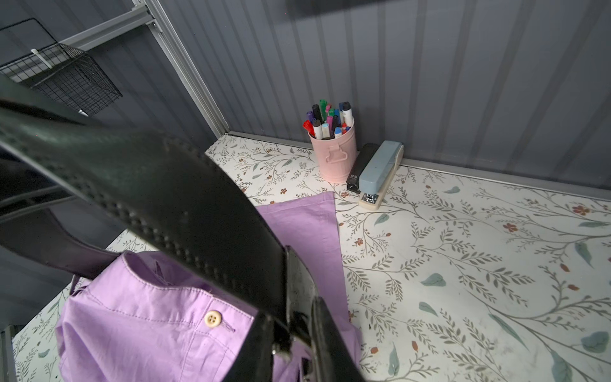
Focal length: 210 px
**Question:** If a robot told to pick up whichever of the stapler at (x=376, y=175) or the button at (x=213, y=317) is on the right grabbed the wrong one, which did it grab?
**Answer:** The button.

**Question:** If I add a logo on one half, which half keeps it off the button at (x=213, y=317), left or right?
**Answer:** Right.

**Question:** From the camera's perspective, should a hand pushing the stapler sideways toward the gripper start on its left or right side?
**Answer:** Right.

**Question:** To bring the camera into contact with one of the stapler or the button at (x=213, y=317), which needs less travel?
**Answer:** The button.

